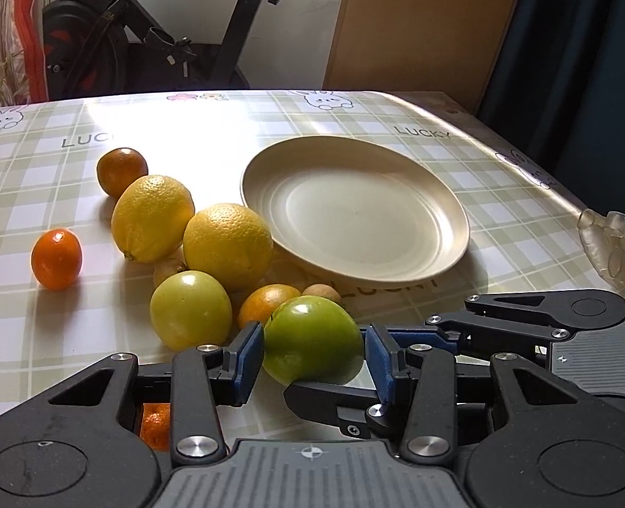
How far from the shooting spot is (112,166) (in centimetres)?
27.5

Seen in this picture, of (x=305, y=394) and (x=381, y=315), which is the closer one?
(x=305, y=394)

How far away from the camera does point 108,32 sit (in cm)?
89.5

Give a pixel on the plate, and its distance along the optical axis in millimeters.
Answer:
(447, 262), 281 millimeters

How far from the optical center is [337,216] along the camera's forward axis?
324 millimetres

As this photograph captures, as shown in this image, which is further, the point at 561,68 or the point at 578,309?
the point at 561,68

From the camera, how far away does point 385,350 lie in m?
0.116

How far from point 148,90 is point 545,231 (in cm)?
111.2

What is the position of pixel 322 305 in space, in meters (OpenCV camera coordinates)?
(0.004, 0.020, 0.155)

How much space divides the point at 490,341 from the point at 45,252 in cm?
25.2

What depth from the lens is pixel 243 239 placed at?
0.729 ft

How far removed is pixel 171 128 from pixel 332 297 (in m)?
0.279

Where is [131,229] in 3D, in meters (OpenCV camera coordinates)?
(-0.111, -0.015, 0.224)

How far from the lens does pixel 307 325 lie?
0.487 ft

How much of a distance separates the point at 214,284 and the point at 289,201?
13.8 centimetres

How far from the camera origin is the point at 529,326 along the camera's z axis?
0.151m

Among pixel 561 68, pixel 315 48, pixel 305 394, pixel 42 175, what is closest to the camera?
pixel 305 394

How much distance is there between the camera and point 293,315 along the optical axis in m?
0.151
